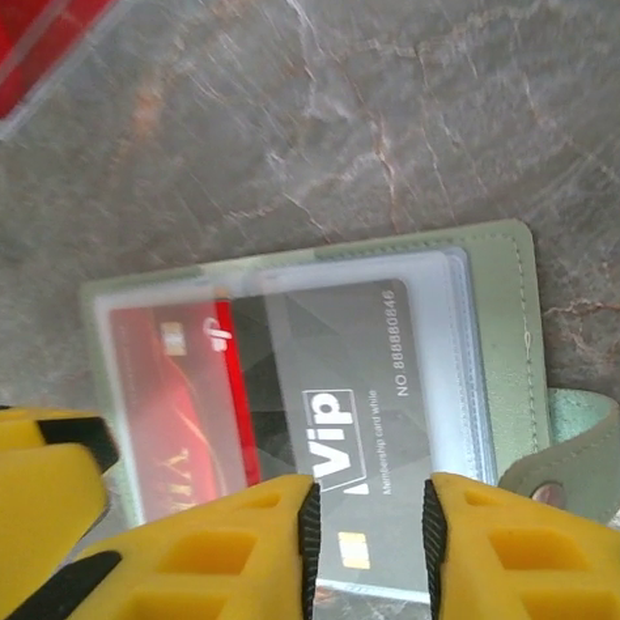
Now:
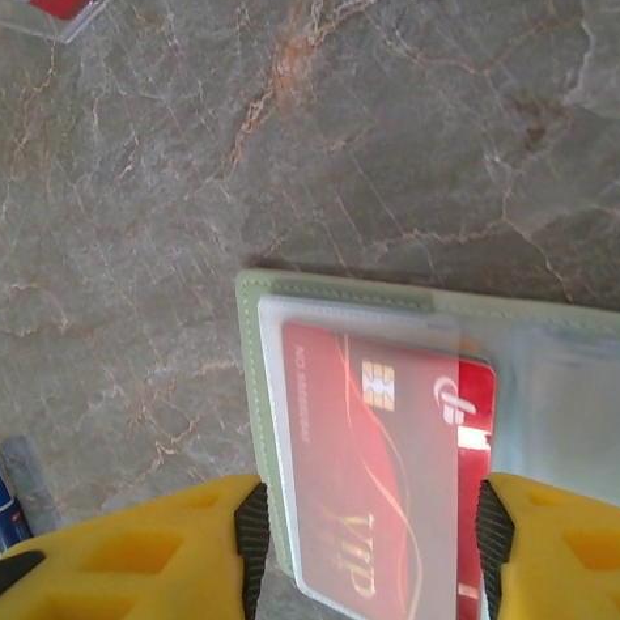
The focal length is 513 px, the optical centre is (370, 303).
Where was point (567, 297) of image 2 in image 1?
[326, 239]
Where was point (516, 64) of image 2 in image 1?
[276, 96]
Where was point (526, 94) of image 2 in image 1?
[284, 113]
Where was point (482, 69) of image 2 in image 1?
[258, 102]
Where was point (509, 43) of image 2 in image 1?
[271, 84]
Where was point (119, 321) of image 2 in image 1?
[17, 339]
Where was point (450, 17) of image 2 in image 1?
[237, 72]
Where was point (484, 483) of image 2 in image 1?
on the gripper
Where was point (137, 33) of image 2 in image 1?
[36, 101]
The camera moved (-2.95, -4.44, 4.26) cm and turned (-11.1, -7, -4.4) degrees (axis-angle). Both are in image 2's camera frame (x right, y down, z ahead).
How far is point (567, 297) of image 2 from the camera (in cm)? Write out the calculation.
Same point in image 1: (326, 239)
Lens distortion: small
Corrected for the turn = (326, 239) rotated by (11.1, 7, 4.4) degrees = (398, 134)
Disparity in x = 398 - 567 = -169 px
Pixels from centre = 398 - 370 = 28 px
Depth = (focal length * move right - pixels from centre * move ahead) / disparity = (513 * (-2.95) - 28 * 4.26) / (-169) = (-1513.35 - 119.28) / (-169) = -1632.63 / (-169) = 9.7 cm
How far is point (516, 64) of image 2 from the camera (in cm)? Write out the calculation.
Same point in image 1: (276, 96)
Lens distortion: small
Corrected for the turn = (276, 96) rotated by (11.1, 7, 4.4) degrees = (355, -32)
Disparity in x = 355 - 516 = -161 px
Pixels from centre = 355 - 370 = -15 px
Depth = (focal length * move right - pixels from centre * move ahead) / disparity = (513 * (-2.95) - (-15) * 4.26) / (-161) = (-1513.35 - (-63.9)) / (-161) = -1449.45 / (-161) = 9.0 cm
